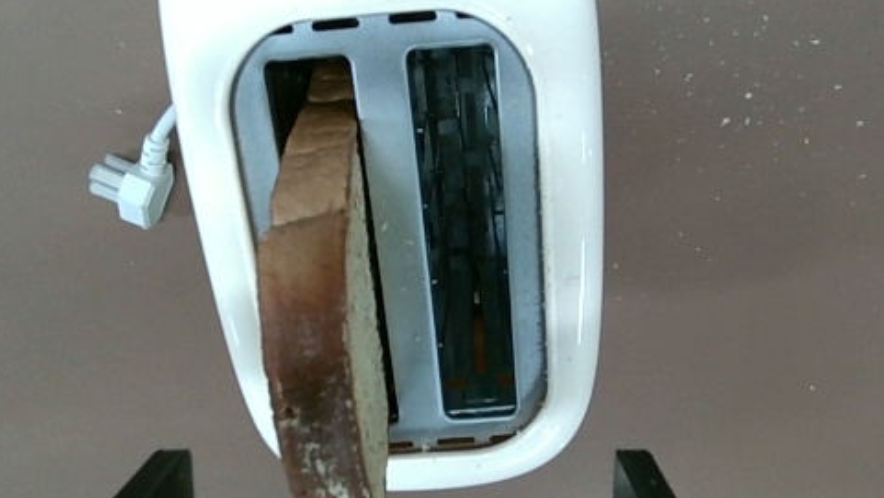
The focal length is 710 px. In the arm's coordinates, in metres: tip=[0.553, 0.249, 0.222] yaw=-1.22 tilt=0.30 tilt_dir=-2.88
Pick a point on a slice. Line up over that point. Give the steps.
Slice: at (320, 326)
Where the gripper would land: (424, 299)
Error right in the image ≈ -0.017 m
Error up in the image ≈ 0.035 m (as if seen from straight overhead; perspective puts the point's pixel below the landing spot)
Image right, in the arm's axes = (cos(yaw), sin(yaw)) = (cos(-1.22), sin(-1.22)) = (0.344, -0.939)
Image up, in the arm's axes = (-sin(yaw), cos(yaw)) = (0.939, 0.344)
Move = error right × image right + error up × image up = -0.017 × (0.344, -0.939) + 0.035 × (0.939, 0.344) = (0.027, 0.028) m
New position = tip + move = (0.553, 0.249) + (0.027, 0.028) = (0.580, 0.277) m
Distance to move = √(0.027² + 0.028²) = 0.039 m
Already lined up (within 0.02 m)? 0.039 ≥ 0.02, so no
